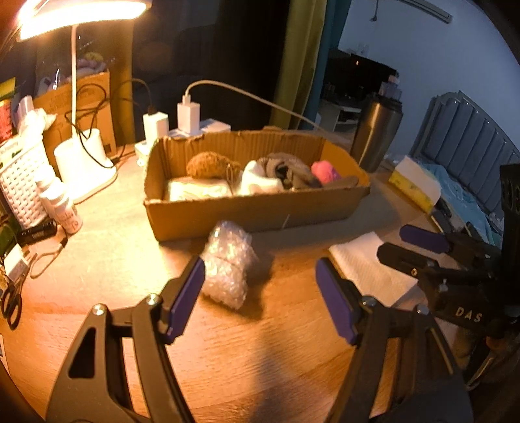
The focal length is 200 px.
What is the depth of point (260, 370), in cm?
12.3
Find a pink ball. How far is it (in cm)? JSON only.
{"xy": [324, 170], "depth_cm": 23.3}
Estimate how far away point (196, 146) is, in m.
0.25
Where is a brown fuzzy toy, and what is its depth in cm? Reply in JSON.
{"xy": [208, 165], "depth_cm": 21.8}
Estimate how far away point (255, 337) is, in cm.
14.5
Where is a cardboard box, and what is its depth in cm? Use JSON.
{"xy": [172, 219], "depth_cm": 17.0}
